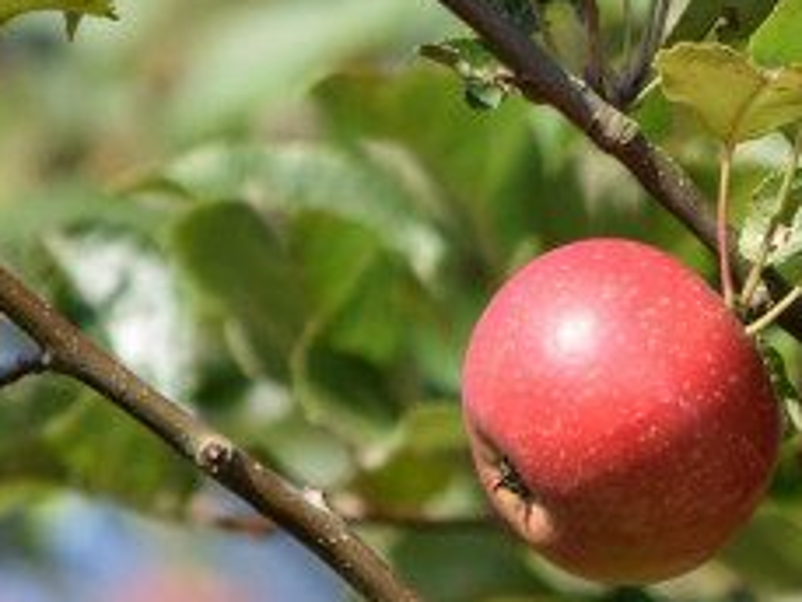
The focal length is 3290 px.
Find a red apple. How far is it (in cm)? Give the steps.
Location: (618, 411)
Opposite edges: (548, 253), (688, 568)
Size in the image = √((688 − 548)² + (568 − 253)²) = 345 px
Real size ≈ 6.7 cm
Distance from the camera = focal length × real size / size in the image = 3290 × 6.7 / 345 = 63.9 cm
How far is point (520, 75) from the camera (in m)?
0.65
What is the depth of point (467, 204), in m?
0.91
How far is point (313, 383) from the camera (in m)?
0.89
